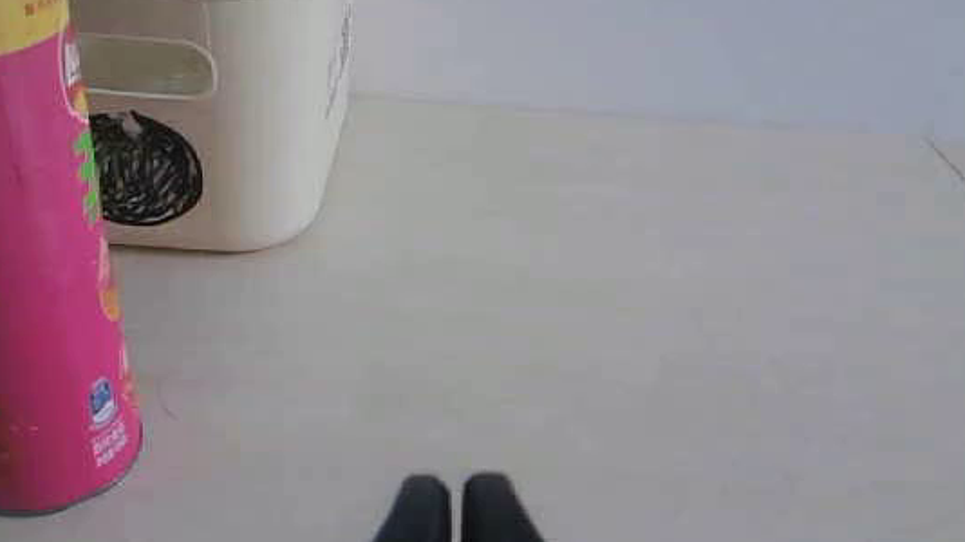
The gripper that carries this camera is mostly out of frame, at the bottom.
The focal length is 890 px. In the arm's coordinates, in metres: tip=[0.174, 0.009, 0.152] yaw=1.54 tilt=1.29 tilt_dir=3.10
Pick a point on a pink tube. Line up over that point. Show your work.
Pink tube: pixel (8, 210)
Where the gripper would land: below the image
Gap right in the image ≈ -0.129 m
Gap up in the image ≈ 0.145 m
Image right, in the arm's axes = (cos(yaw), sin(yaw)) = (cos(1.54), sin(1.54)) = (0.031, 1.000)
Image up, in the arm's axes = (-sin(yaw), cos(yaw)) = (-1.000, 0.031)
Move = gap right × image right + gap up × image up = -0.129 × (0.031, 1.000) + 0.145 × (-1.000, 0.031) = (-0.149, -0.125) m
Target = tip + move = (0.174, 0.009) + (-0.149, -0.125) = (0.025, -0.116) m
Length of the move = √((-0.149)² + (-0.125)²) = 0.194 m
Lined up before the move (within 0.02 m)? 0.194 ≥ 0.02, so no
